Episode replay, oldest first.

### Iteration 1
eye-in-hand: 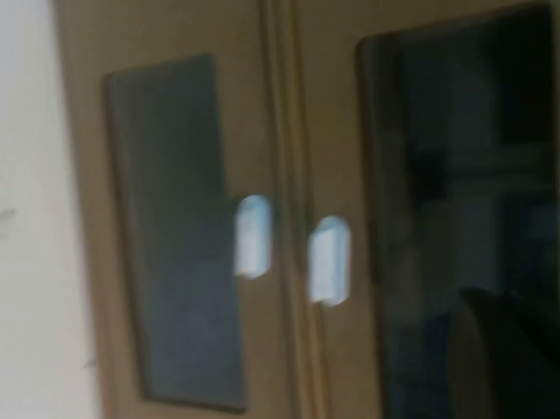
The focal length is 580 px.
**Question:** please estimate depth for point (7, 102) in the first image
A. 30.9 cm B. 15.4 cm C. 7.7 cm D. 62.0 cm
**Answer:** A

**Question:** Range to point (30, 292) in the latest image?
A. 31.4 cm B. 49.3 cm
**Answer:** A


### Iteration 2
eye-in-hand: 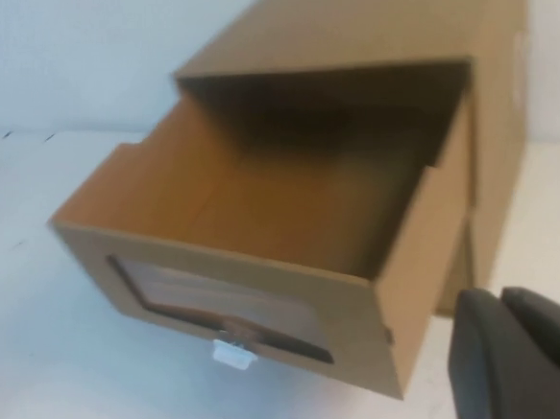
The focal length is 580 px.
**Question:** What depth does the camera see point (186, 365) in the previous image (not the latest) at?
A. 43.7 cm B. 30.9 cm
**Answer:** B

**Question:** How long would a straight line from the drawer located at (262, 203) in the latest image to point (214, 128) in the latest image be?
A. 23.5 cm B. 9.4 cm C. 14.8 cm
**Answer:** B

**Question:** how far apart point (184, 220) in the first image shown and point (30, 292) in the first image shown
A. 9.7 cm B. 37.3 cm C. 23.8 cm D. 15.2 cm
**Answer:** A

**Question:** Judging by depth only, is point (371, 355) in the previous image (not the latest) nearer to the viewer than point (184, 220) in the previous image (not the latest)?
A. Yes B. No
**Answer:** A

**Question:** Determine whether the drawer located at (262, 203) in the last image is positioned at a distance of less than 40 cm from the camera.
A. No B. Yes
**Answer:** A

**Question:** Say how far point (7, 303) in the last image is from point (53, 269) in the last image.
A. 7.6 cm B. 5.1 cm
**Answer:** A

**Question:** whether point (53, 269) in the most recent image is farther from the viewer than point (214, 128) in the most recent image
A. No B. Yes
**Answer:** B

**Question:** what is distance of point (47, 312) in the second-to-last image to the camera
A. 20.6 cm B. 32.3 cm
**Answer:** B

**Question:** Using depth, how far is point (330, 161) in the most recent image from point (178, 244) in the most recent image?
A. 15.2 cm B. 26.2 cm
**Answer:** B

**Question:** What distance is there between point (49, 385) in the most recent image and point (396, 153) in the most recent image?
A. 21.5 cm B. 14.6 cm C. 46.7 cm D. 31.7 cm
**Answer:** C

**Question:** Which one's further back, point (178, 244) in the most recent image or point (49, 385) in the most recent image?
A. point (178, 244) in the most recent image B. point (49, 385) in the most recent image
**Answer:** B

